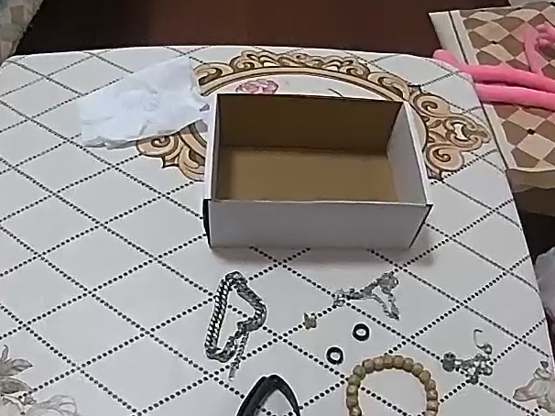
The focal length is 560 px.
**Question:** After a left-right mirror of this image, would the silver trinket sit in the left or right half? Return JSON.
**Answer:** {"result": "left"}

**Question:** Which way should the gripper drift, left or right, to bump into the silver trinket? Return JSON.
**Answer:** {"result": "right"}

